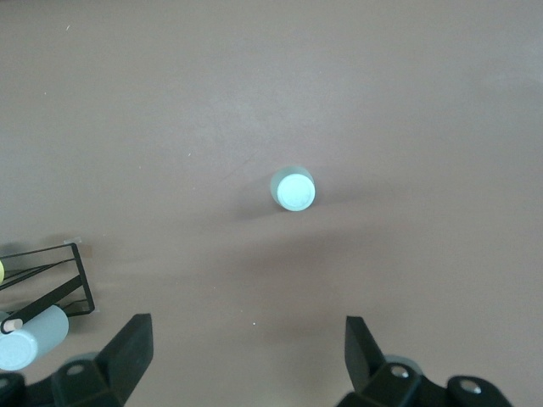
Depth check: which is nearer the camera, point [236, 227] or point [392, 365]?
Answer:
point [392, 365]
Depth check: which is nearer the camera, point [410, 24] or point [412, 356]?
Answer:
point [410, 24]
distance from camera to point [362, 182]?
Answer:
about 57.4 centimetres
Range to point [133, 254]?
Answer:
about 58.6 centimetres
